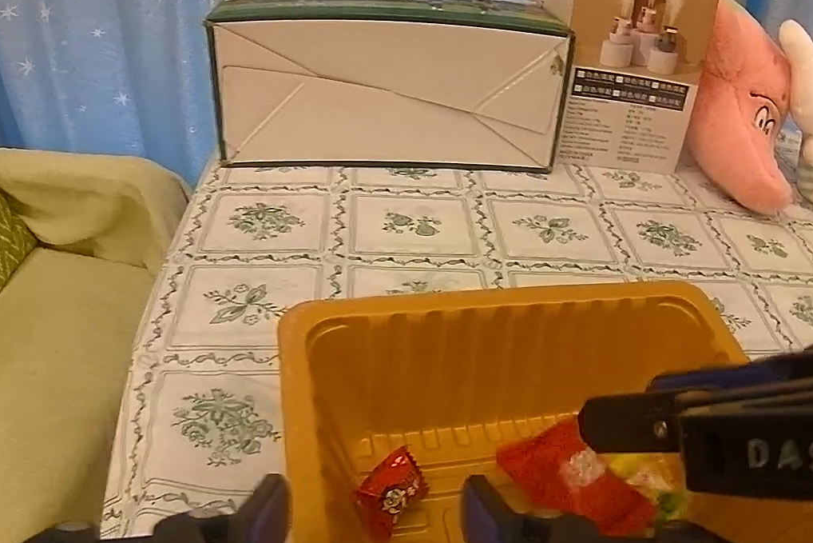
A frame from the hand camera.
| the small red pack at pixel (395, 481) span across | 20 millimeters |
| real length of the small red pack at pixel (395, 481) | 33 millimeters |
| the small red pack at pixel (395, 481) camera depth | 233 millimeters |
